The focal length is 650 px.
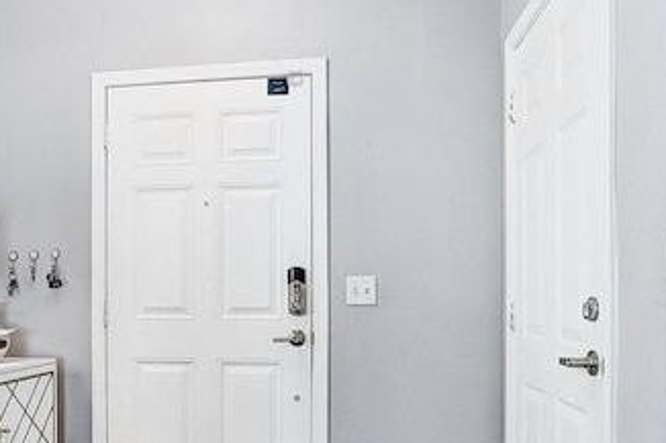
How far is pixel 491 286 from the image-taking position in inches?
101

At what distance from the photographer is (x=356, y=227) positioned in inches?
102

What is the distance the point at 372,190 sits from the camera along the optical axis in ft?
8.59

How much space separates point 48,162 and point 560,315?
2.06 meters

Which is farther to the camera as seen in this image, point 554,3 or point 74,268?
point 74,268

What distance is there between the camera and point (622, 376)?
4.76 ft

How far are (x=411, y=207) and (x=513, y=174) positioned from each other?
38 cm

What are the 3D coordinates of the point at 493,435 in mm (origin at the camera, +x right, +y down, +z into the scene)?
(605, 826, 2493)

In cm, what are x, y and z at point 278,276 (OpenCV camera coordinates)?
(-22, 23, 257)

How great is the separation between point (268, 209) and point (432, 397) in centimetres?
98

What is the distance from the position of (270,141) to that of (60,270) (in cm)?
103

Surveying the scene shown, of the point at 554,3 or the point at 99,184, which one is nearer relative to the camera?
the point at 554,3

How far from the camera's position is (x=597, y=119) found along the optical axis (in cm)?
169

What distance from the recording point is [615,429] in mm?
1469

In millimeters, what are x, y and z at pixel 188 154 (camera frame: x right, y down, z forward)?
(-594, -268, 2644)

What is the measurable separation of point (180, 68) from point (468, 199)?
1.26m

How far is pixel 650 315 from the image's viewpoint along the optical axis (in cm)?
134

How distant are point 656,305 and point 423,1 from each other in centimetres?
173

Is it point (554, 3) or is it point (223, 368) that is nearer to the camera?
point (554, 3)

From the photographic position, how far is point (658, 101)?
135cm

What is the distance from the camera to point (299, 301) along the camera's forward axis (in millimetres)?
2540
